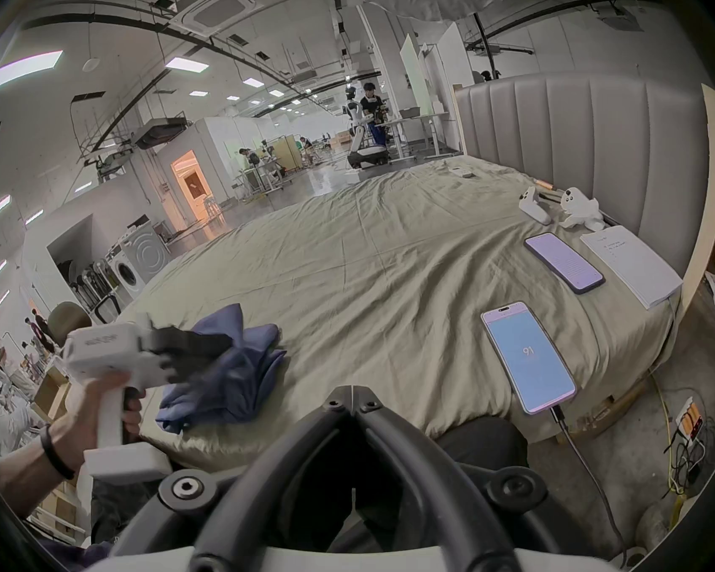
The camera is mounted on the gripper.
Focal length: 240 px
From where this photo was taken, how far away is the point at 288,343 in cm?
The distance from the camera to the point at 288,343 comes out to 36.9 centimeters.
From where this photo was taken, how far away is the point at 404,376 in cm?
The distance from the camera to the point at 404,376 comes out to 26.8 centimeters.
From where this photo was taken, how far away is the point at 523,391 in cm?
The distance from the camera to the point at 523,391 comes out to 20.0 centimeters.
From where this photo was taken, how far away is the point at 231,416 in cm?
The distance from the camera to the point at 231,416 comes out to 26.3 centimeters.
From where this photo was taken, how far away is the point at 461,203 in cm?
The distance from the camera to the point at 461,203 comes out to 59.4 centimeters.
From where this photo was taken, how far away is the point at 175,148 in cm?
The distance from the camera to the point at 175,148 comes out to 516.3 centimeters.
